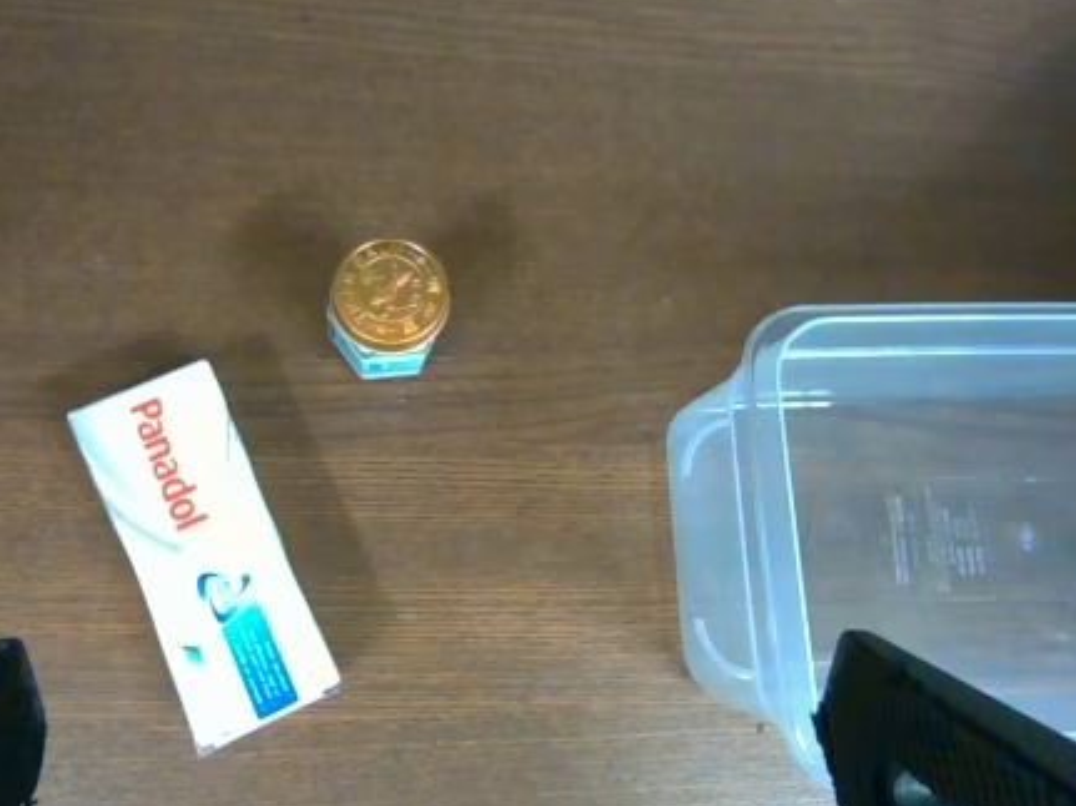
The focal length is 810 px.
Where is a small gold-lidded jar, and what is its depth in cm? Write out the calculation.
Position in the image: (385, 305)
Opposite edges: (328, 309), (448, 309)
Apparent size = 448 - 328 = 120 px
True size ~ 4.0 cm
Depth = focal length * true size / apparent size = 810 * 4.0 / 120 = 27.0 cm
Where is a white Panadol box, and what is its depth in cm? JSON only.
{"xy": [200, 550], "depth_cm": 26.5}
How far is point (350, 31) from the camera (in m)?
0.351
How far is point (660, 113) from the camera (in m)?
0.357
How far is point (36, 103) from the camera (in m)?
0.329
